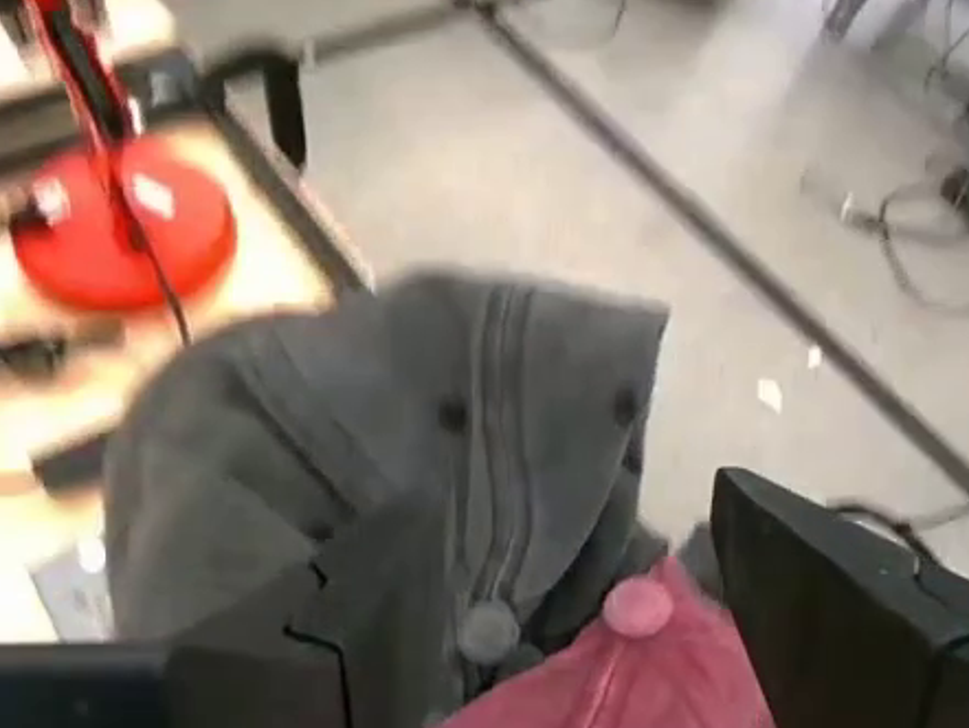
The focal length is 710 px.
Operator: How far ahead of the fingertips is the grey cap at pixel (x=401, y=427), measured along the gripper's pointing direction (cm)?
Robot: 9.1 centimeters
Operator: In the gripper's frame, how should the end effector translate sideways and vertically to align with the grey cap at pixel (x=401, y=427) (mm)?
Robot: Left 43 millimeters / down 30 millimeters
